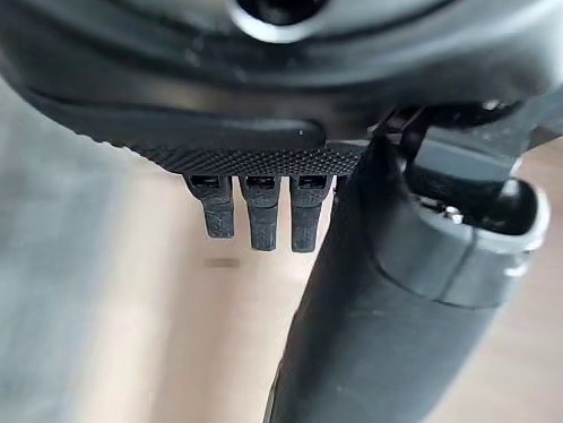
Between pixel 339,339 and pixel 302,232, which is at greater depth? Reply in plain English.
Of pixel 339,339 and pixel 302,232, the more distant from the viewpoint is pixel 302,232.
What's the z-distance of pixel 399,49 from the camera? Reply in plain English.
In camera coordinates, pixel 399,49 has a depth of 0.045m.
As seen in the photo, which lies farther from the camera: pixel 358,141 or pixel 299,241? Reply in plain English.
From the camera's viewpoint, the farther of pixel 358,141 and pixel 299,241 is pixel 299,241.
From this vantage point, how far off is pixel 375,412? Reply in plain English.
Pixel 375,412 has a depth from the camera of 0.068m.
